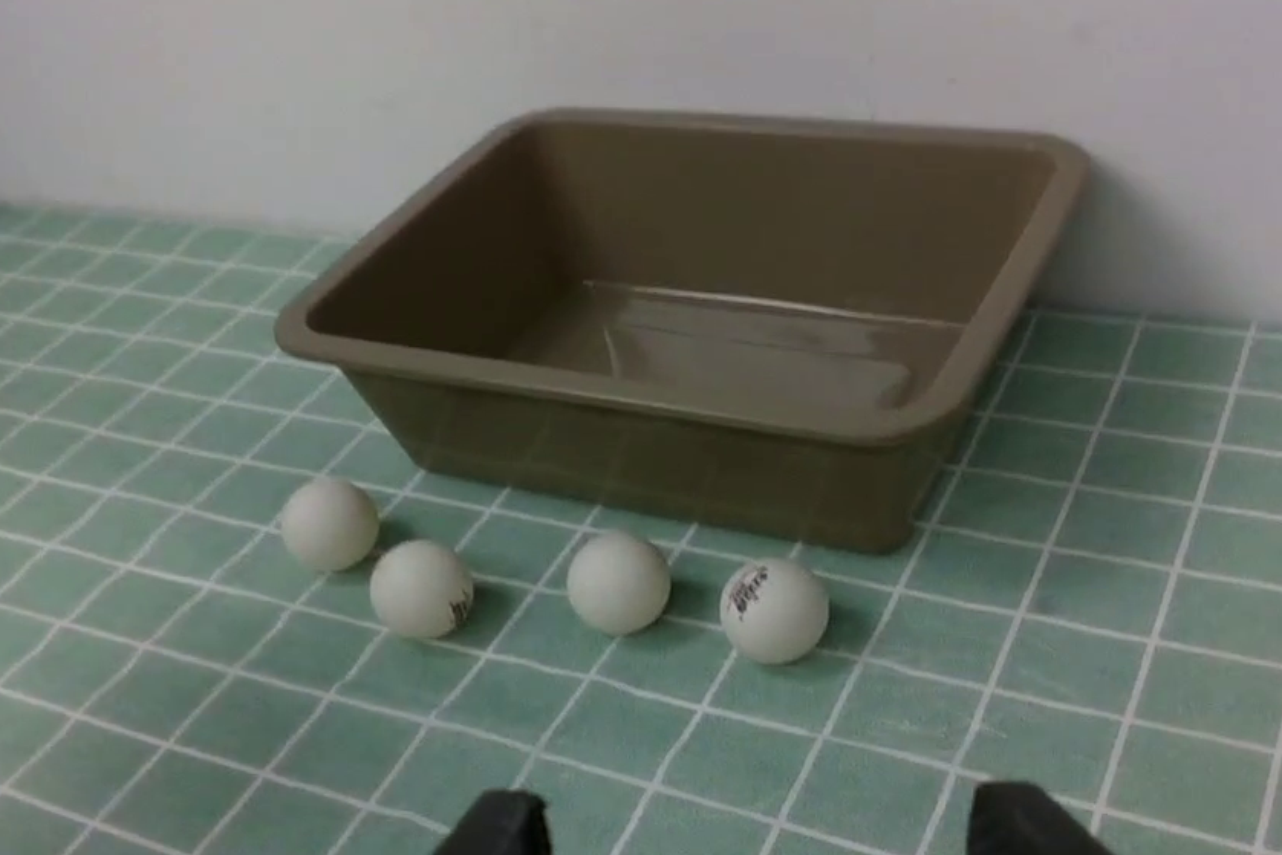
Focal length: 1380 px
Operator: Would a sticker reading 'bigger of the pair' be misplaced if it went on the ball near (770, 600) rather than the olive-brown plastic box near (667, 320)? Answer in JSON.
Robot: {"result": "yes"}
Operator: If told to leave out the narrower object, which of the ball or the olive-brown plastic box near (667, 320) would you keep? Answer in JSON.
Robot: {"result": "the olive-brown plastic box"}
